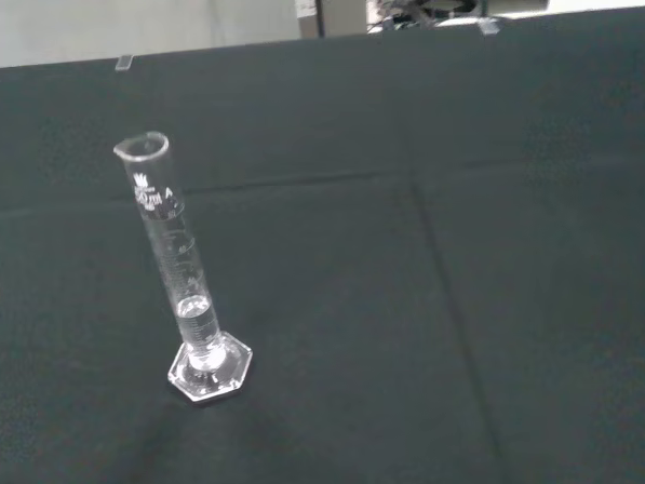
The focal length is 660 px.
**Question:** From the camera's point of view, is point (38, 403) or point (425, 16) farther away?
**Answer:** point (425, 16)

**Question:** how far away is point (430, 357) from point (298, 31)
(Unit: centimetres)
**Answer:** 170.8 centimeters

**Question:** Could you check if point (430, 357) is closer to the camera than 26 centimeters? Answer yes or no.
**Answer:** no

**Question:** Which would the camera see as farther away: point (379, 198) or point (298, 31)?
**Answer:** point (298, 31)

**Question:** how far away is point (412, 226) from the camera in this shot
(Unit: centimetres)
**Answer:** 60.2 centimeters

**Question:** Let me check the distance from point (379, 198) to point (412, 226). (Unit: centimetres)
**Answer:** 5.2 centimeters

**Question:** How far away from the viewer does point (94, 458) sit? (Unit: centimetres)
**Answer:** 44.4 centimeters

